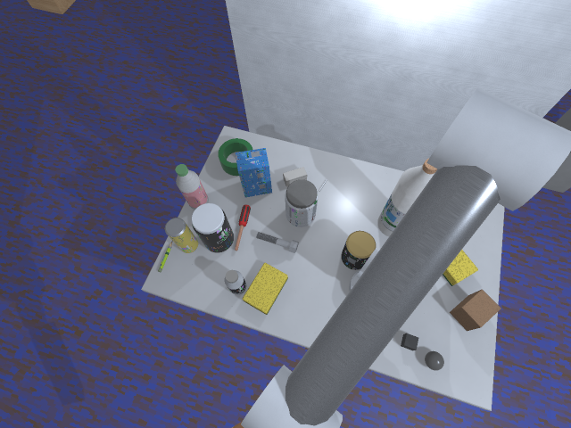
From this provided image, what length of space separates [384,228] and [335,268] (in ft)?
0.58

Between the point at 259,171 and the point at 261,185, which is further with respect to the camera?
the point at 261,185

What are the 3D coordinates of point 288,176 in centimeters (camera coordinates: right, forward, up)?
(0.9, 102.6, 11.1)

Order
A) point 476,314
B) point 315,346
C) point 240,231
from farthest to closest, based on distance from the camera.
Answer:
point 240,231
point 476,314
point 315,346

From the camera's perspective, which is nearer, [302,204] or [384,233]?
[302,204]

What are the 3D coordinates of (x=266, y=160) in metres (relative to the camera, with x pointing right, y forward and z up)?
(-0.052, 0.919, 0.145)

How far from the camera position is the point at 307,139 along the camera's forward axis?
1388 mm

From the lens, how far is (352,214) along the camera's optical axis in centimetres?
100.9

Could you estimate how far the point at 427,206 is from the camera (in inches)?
12.20

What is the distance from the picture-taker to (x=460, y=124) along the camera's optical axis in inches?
11.25

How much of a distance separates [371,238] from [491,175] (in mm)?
580

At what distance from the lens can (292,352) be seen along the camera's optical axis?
1422 mm

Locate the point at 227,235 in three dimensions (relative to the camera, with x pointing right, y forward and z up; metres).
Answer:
(-0.153, 0.911, -0.058)

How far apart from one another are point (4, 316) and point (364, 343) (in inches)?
70.86

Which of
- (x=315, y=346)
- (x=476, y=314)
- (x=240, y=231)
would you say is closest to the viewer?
(x=315, y=346)

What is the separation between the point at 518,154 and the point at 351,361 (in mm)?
234

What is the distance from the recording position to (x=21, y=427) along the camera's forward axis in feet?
4.36

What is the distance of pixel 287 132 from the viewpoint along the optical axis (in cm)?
138.8

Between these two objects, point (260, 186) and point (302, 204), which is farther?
point (260, 186)

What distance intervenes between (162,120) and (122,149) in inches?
10.85

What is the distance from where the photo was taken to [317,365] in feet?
1.14

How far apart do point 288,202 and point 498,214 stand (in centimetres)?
62.3

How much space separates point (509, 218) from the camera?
1.66m
